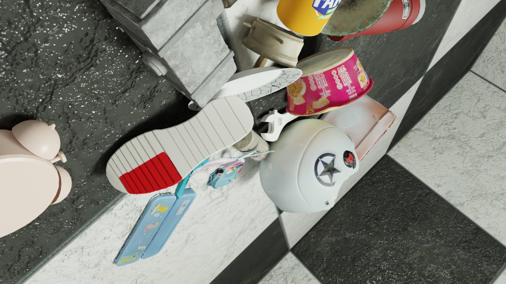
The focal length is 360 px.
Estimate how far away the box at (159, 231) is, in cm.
79.0
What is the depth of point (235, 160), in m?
0.749
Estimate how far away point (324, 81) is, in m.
0.677
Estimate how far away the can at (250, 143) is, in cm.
80.6
